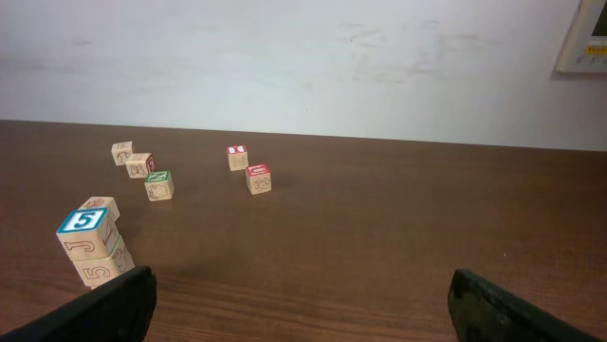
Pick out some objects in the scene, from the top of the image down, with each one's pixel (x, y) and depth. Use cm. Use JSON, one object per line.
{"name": "wooden alphabet block", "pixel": [120, 152], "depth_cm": 51.3}
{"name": "wooden alphabet block", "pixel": [237, 156], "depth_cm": 49.9}
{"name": "wooden alphabet block", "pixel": [138, 165], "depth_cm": 47.5}
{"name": "wooden alphabet block", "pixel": [258, 177], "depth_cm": 44.3}
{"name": "wooden alphabet block", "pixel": [158, 185], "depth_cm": 42.6}
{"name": "wooden alphabet block", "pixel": [109, 202], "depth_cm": 38.1}
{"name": "wooden alphabet block", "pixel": [85, 234], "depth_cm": 24.1}
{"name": "wooden alphabet block", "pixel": [93, 273], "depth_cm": 26.3}

